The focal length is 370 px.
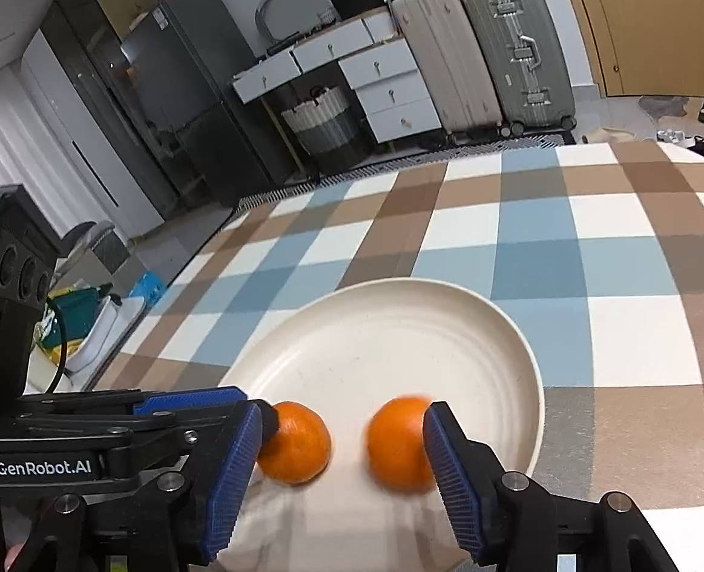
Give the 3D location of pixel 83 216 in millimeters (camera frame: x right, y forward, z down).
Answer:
(-2450, 2735, -698)

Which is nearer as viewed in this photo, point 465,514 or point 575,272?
point 465,514

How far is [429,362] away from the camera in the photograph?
0.677ft

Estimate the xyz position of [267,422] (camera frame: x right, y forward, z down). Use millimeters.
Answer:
(-39, 162, 63)

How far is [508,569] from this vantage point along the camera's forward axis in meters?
0.05

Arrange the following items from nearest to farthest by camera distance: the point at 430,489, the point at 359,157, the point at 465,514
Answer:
the point at 465,514
the point at 430,489
the point at 359,157

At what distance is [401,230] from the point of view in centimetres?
34.4

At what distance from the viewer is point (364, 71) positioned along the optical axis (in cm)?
153.5

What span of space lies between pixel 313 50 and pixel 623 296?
5.851ft

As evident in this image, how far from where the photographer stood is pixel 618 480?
4.50 inches

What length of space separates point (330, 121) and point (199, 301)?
5.315 ft

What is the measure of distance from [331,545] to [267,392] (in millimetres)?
118

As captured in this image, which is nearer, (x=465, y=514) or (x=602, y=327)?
(x=465, y=514)

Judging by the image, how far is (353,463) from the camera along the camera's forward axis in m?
0.18

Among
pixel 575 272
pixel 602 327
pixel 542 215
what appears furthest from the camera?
pixel 542 215

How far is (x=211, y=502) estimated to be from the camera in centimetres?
6.7

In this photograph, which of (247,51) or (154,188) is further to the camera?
(154,188)

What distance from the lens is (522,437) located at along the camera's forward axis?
5.55 inches

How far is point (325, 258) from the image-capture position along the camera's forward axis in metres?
0.36

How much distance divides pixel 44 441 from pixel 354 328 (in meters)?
0.20

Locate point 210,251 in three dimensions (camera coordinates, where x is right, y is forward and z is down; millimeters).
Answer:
(-210, 527, -54)

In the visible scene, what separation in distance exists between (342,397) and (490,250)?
0.512ft

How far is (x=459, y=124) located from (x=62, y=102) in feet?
10.11
